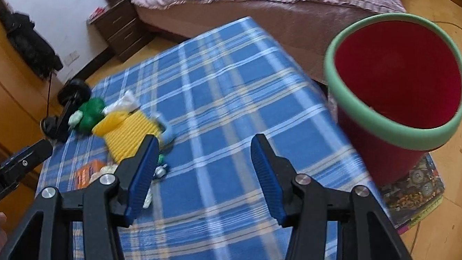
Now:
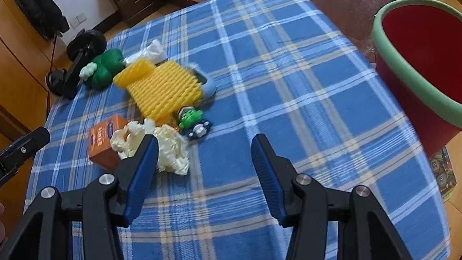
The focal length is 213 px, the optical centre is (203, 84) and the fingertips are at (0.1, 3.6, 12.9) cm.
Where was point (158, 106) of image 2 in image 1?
[126, 152]
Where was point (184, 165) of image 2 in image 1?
[148, 199]
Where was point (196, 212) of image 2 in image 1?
[157, 237]
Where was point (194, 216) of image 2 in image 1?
[156, 240]
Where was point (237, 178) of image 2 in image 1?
[188, 210]
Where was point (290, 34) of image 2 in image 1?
[243, 77]
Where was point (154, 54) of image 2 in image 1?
[128, 104]
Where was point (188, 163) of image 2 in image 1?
[151, 198]
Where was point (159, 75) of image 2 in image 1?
[128, 125]
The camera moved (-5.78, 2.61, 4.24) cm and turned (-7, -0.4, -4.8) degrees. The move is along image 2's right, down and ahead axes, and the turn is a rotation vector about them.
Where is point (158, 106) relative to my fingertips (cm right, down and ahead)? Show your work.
Same point in image 1: (126, 152)
Lens distortion: too large to triangulate
Depth by eye ≈ 22.5 cm
Right of the camera = (x - centre x) · depth / focal length = (158 - 203) · 22.5 / 213 = -4.8 cm
Down from the camera = (y - centre y) · depth / focal length = (106 - 84) · 22.5 / 213 = 2.3 cm
From the fingertips = (right, down, depth) - fingertips = (-4.8, 2.3, 22.5) - (0.1, 3.6, 12.9) = (-4.9, -1.3, 9.6) cm
Would the fingertips close on that exact spot? no
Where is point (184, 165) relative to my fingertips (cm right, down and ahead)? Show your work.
Same point in image 1: (148, 199)
Lens distortion: too large to triangulate
Depth by eye ≈ 19.3 cm
Right of the camera ≈ -1.9 cm
Down from the camera ≈ 7.7 cm
From the fingertips = (right, down, depth) - fingertips = (-1.9, 7.7, 19.3) - (0.1, 3.6, 12.9) = (-2.0, 4.1, 6.4) cm
Would the fingertips close on that exact spot? no
